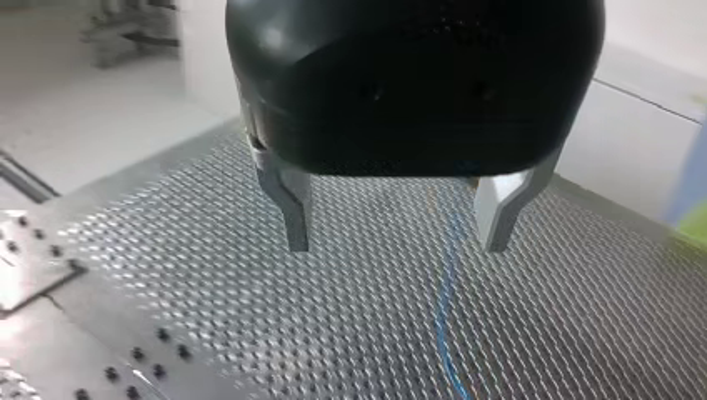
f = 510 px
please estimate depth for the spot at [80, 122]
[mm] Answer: Roughly 1880 mm.
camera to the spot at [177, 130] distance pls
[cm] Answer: Close to 195 cm.
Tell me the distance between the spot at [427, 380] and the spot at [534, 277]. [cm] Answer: I get 25 cm.
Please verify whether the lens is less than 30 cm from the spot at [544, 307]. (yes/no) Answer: no
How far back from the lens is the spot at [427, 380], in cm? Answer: Close to 55 cm.
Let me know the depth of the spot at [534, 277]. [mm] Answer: It's about 702 mm away.
